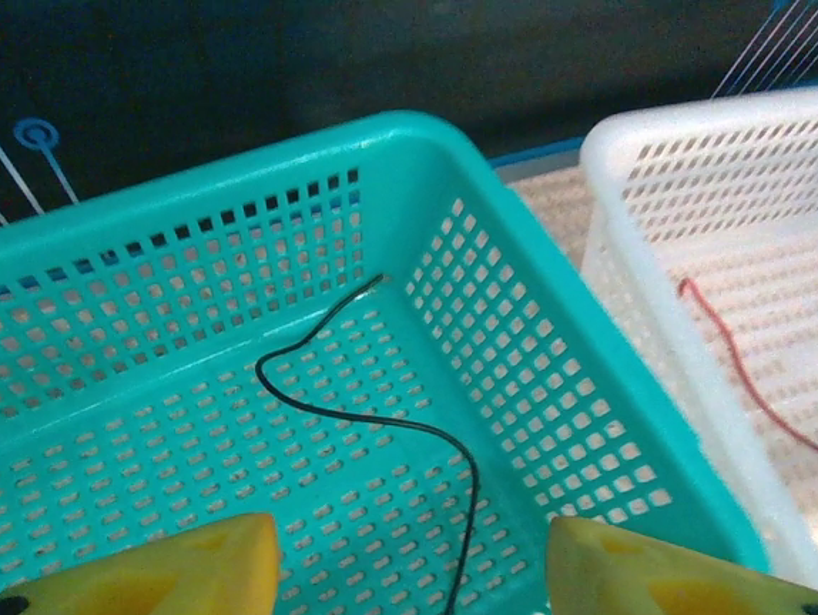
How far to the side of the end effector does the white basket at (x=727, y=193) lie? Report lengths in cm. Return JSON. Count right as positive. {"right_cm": 20}
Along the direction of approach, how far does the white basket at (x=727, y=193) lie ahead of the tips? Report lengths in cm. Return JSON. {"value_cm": 30}
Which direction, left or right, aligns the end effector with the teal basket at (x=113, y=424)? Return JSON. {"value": "left"}
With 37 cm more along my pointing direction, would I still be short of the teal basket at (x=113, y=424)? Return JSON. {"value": false}
